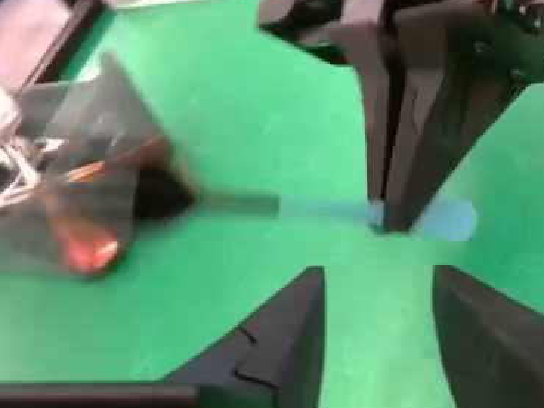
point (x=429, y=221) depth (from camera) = 17.5 cm
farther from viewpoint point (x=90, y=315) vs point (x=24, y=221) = Point (x=90, y=315)
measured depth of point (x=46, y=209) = 27.6 cm
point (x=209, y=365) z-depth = 6.4 cm
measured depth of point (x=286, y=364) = 6.3 cm
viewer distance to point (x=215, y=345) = 7.0 cm
